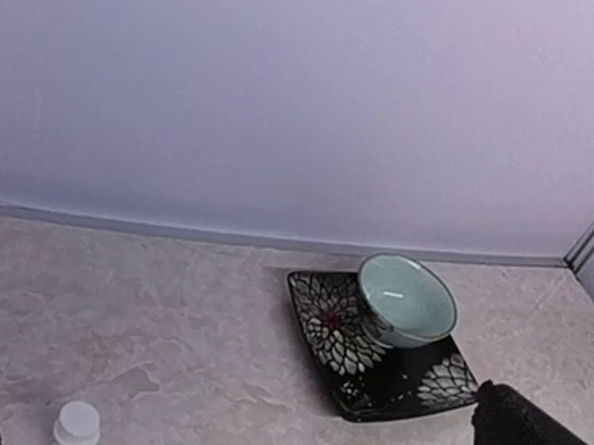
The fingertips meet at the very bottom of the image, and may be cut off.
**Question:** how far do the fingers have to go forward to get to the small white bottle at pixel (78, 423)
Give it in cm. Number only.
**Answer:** 16.4

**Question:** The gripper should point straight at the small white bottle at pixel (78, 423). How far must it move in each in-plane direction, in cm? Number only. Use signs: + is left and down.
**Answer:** [+10.4, +23.1]

